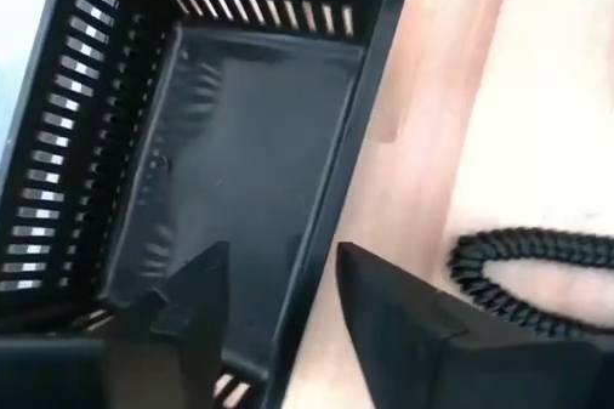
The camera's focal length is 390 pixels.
With the gripper as reference, the black coil @ column 581, row 250 sits to the right.
